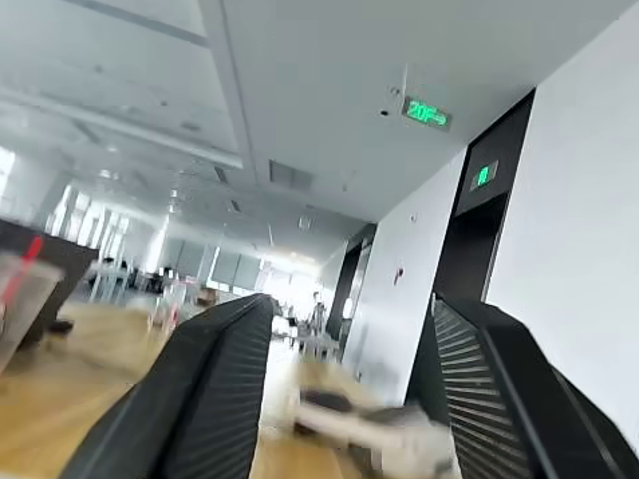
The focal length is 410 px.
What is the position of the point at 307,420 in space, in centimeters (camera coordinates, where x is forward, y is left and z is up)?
(62.7, 2.0, -28.9)

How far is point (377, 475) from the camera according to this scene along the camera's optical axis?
546 mm

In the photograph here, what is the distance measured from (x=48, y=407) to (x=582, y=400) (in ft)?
2.170

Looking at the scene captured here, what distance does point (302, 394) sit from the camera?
669 mm

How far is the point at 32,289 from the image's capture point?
656 mm

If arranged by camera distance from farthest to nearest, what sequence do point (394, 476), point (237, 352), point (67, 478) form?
point (394, 476), point (237, 352), point (67, 478)

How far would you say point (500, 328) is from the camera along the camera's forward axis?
0.222 feet

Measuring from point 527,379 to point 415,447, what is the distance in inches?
21.65

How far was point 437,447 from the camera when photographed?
54.9cm

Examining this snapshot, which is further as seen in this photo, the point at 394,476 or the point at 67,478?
the point at 394,476

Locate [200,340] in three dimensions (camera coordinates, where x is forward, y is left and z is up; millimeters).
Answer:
(72, 21, -18)

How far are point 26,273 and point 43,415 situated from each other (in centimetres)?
23.1

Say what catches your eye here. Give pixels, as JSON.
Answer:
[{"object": "green exit sign", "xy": [425, 113]}]

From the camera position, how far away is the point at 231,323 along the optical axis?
76 mm

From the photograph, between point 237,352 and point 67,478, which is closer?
point 67,478

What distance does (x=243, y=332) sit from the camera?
80mm

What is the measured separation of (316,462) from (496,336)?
0.579 meters

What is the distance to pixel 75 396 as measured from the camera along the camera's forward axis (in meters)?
0.613
